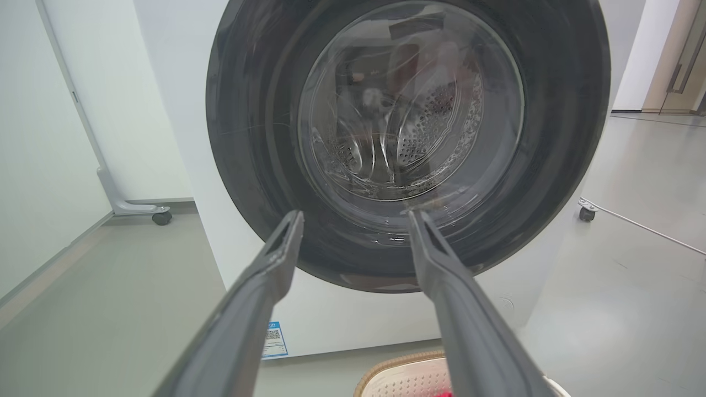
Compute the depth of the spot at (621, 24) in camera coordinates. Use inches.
11.5
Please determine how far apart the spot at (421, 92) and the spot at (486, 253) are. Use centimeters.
26.5
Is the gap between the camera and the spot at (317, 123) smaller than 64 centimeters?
yes
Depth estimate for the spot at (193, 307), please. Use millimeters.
705
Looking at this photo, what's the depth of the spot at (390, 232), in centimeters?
41.6
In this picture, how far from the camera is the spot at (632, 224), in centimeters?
107.7
